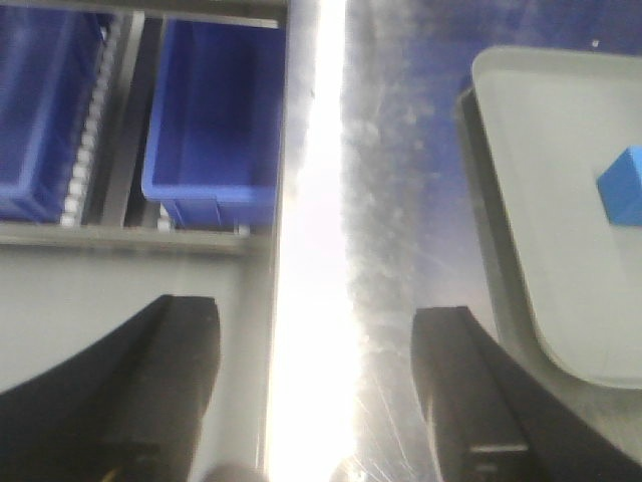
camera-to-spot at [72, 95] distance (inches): 34.8
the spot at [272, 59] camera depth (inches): 41.9
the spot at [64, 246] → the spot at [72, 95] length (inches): 12.3
